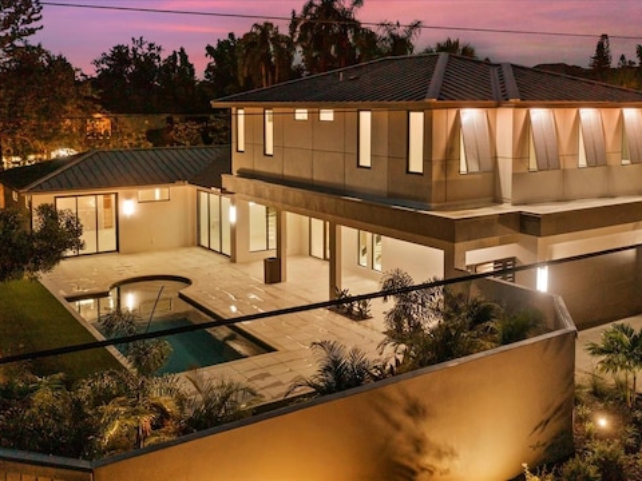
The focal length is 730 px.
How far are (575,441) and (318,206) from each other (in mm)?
9295

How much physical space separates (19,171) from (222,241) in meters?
8.17

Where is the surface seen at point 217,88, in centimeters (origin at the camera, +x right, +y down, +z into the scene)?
(-667, -979, 4704)

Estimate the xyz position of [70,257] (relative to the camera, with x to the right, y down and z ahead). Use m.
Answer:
(-8.37, 0.56, 24.58)

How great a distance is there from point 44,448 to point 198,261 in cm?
1662

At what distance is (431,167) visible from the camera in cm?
1533

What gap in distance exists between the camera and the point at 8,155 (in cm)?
2949

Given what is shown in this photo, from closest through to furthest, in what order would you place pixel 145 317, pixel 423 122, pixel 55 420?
1. pixel 55 420
2. pixel 423 122
3. pixel 145 317

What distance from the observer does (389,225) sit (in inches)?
617

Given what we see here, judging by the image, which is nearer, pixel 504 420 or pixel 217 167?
pixel 504 420

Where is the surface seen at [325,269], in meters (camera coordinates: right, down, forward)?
(0.15, 0.89, 22.40)

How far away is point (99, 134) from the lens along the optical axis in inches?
1345

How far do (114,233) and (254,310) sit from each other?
961 cm

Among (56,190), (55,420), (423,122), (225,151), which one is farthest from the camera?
(225,151)

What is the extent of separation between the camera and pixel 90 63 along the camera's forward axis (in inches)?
2201

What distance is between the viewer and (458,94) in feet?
51.3

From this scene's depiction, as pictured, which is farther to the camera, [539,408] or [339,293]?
[339,293]

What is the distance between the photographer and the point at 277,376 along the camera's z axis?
44.2 feet

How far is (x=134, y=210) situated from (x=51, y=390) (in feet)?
55.7

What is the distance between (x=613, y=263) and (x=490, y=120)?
4.50 meters

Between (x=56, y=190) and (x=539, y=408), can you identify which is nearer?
(x=539, y=408)

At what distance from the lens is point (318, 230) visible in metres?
23.7

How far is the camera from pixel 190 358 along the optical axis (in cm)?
1558
